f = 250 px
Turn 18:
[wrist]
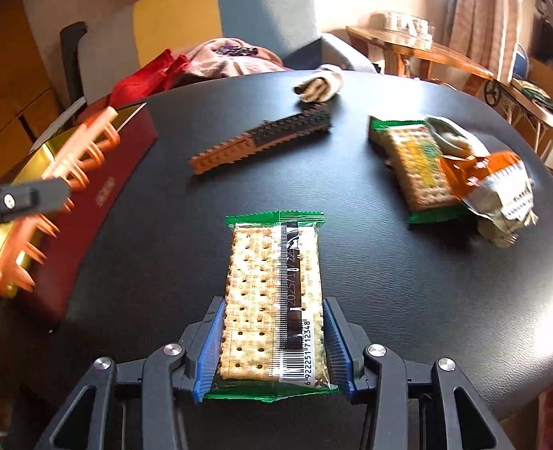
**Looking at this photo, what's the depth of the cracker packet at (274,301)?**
11.0 cm

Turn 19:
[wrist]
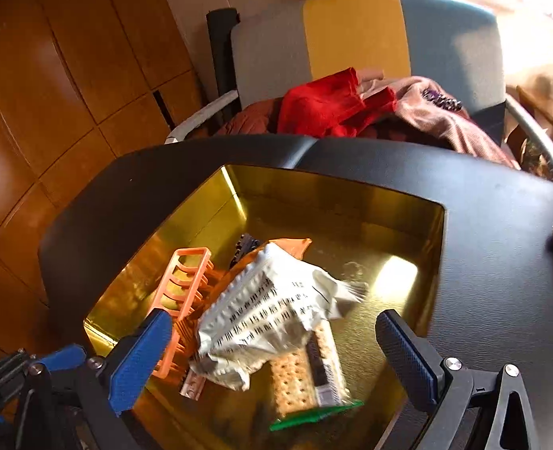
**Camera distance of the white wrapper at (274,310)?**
12.2 cm

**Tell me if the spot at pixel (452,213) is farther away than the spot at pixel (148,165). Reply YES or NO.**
NO

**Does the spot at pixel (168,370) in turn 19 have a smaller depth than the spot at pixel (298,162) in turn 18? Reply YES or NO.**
YES

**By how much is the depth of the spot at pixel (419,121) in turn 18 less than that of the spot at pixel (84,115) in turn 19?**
58.8 cm

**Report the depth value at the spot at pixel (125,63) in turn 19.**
89.3 cm

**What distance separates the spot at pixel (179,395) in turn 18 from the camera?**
5.9 cm

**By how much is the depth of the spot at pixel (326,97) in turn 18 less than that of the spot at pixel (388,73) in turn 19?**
37.1 cm

